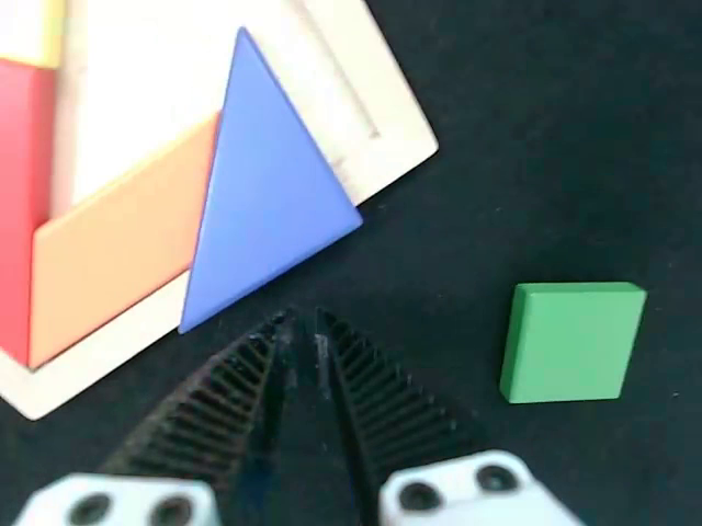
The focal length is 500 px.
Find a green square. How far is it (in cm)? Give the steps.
Location: (572, 343)
Edges: (506, 342), (634, 342)
Span in the image = 634 − 506 = 128 px
True span ≈ 3.7 cm
Distance = focal length × true span ÷ span in the image = 500 × 3.7 ÷ 128 = 14.5 cm
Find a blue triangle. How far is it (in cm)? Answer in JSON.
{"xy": [263, 186], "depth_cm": 11.6}
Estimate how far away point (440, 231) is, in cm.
13.5
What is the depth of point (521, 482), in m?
0.076
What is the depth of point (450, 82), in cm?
12.3
